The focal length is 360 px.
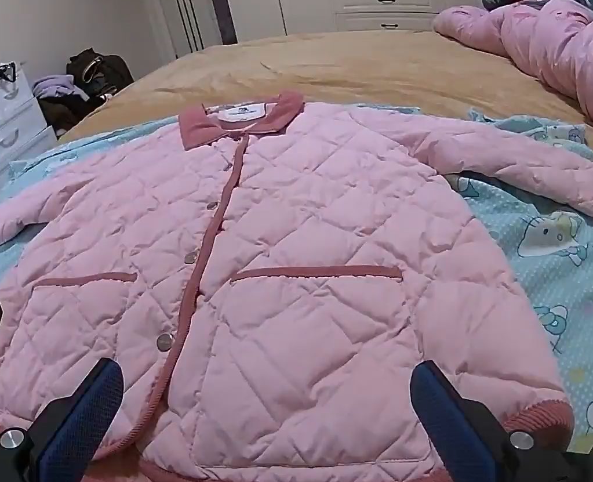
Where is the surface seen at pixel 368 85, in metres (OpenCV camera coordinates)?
(0.171, -0.362, 0.764)

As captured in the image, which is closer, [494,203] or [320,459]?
[320,459]

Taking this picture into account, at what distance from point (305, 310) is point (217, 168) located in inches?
12.28

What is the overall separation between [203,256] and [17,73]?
1818mm

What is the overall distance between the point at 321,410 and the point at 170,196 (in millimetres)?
357

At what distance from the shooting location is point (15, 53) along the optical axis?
145.3 cm

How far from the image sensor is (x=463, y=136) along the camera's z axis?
1.384ft

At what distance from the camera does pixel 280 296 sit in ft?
0.894

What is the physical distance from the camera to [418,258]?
28.7cm

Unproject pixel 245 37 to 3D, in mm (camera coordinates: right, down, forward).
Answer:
(-371, -1621, 2485)

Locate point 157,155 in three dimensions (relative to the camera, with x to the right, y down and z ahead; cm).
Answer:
(-23.4, -15.0, 56.4)

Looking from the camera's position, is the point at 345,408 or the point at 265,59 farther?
the point at 265,59

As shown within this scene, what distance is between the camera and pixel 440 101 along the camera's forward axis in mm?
660

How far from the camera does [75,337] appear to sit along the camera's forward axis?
26.2 centimetres

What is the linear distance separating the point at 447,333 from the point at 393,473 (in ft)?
0.310

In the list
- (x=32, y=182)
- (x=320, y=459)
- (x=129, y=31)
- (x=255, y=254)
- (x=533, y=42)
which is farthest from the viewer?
(x=129, y=31)

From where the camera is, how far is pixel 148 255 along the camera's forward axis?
1.127 ft

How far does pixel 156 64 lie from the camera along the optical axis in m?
3.010

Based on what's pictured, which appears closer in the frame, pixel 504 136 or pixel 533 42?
pixel 504 136

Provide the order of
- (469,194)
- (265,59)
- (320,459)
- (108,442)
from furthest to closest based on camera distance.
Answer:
(265,59) > (469,194) > (108,442) > (320,459)

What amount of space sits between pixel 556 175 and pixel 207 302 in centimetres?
44.0

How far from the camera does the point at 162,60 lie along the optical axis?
3.110 meters

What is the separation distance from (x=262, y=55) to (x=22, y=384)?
1.372 metres
